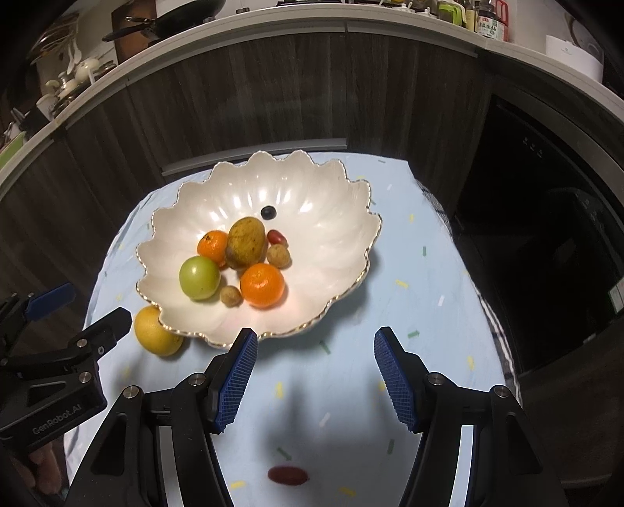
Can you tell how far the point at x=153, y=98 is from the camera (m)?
About 0.408 m.
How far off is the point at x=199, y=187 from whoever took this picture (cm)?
Roughly 31.0 cm.
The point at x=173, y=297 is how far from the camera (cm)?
Roughly 23.3 cm.
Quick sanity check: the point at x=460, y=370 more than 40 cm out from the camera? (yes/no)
no
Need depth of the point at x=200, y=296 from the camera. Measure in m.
Estimated at 0.236 m.
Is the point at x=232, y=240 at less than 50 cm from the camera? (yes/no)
yes
